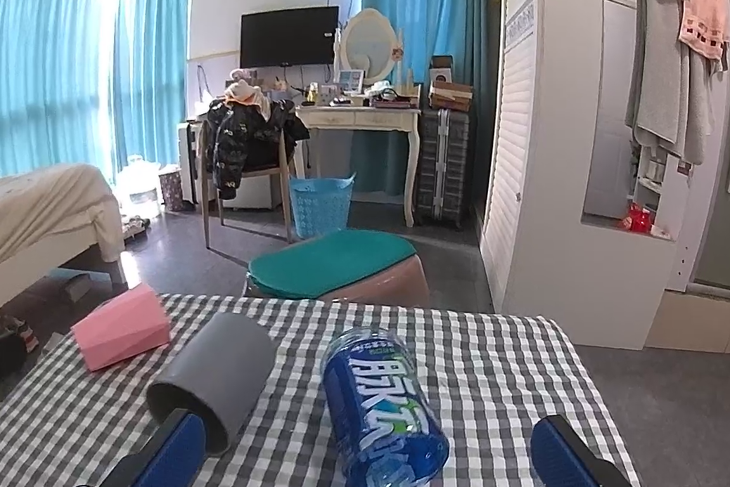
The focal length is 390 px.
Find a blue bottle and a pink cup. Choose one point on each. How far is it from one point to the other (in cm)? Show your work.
Blue bottle: at (380, 413), depth ≈ 22.1 cm
Pink cup: at (121, 333), depth ≈ 32.1 cm
Offset across the image ≈ 24.9 cm
Depth offset = 32.1 − 22.1 = 10.0 cm
Distance = √(offset across the image² + depth offset²) = √(24.9² + 10.0²) = 26.8 cm
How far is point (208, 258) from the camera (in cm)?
184.7
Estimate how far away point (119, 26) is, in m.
2.371
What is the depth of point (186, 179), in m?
2.519
